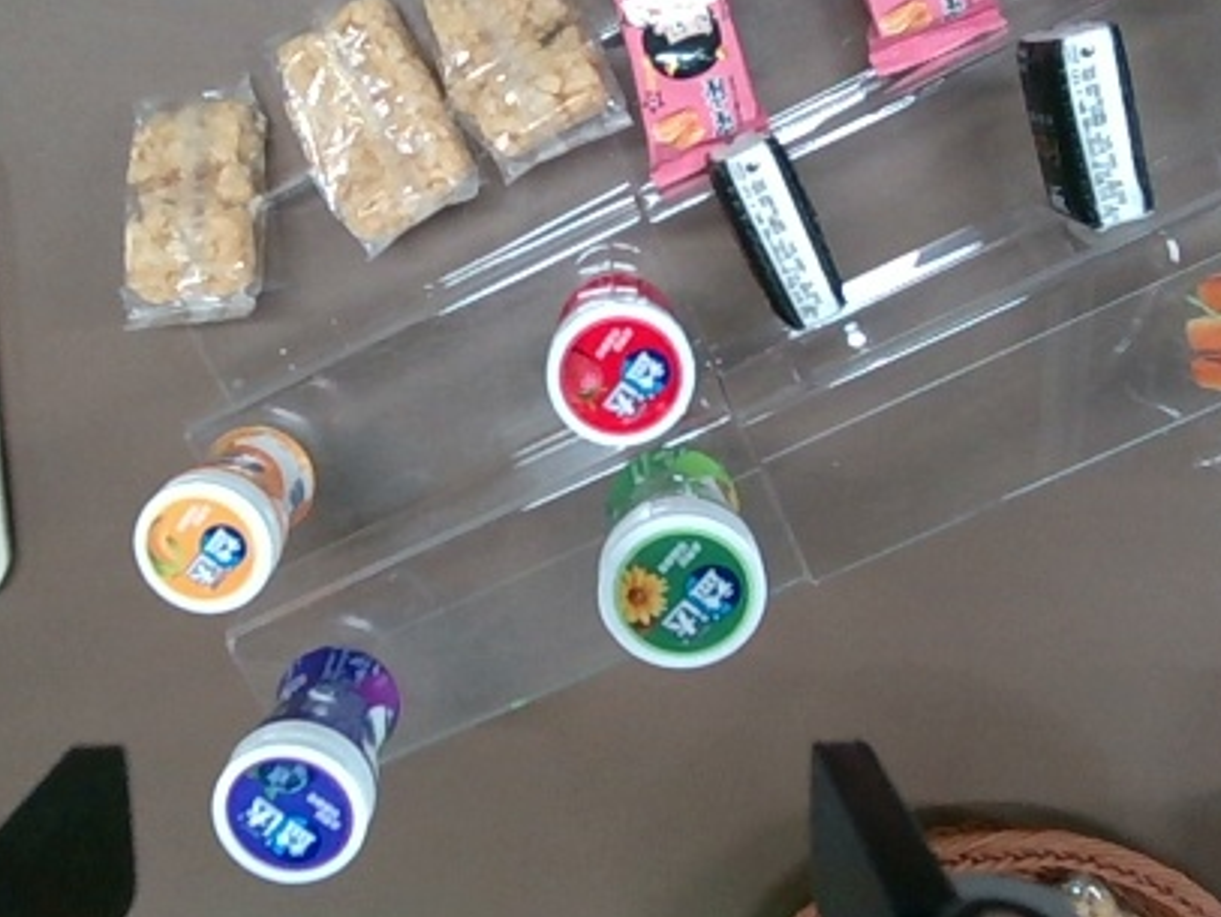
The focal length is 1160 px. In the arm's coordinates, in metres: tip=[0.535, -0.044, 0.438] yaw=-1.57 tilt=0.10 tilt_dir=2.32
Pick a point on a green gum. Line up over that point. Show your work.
Green gum: at (684, 572)
Spot straight below the gripper: (586, 354)
Gap right in the image ≈ 0.034 m
Gap up in the image ≈ -0.060 m
Image right, in the arm's axes = (cos(yaw), sin(yaw)) = (cos(-1.57), sin(-1.57)) = (0.001, -1.000)
Image up, in the arm's axes = (-sin(yaw), cos(yaw)) = (1.000, 0.001)
Move = gap right × image right + gap up × image up = 0.034 × (0.001, -1.000) + (-0.060) × (1.000, 0.001) = (-0.060, -0.034) m
Target = tip + move = (0.535, -0.044) + (-0.060, -0.034) = (0.475, -0.078) m
Length of the move = √((-0.060)² + (-0.034)²) = 0.069 m
Already lined up (within 0.02 m)? 0.069 ≥ 0.02, so no
